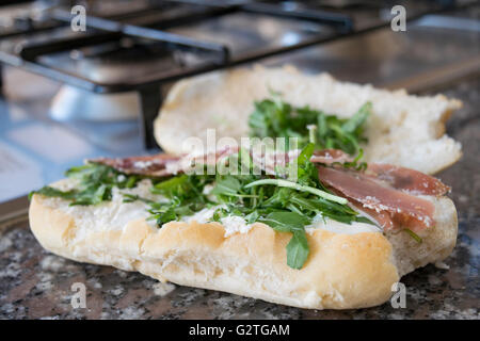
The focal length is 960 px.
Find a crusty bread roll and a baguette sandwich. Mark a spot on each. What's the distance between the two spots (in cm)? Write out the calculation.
Crusty bread roll: at (241, 253), depth ≈ 45.2 cm
Baguette sandwich: at (269, 200), depth ≈ 47.1 cm
Offset across the image ≈ 2.8 cm
Depth offset = 47.1 - 45.2 = 1.9 cm
Straight-line distance = √(offset across the image² + depth offset²) = √(2.8² + 1.9²) = 3.4 cm
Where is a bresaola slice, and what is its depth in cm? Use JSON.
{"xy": [379, 196], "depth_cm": 46.3}
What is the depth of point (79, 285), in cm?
47.8
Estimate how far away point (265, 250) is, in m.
0.449
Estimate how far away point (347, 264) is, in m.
0.438
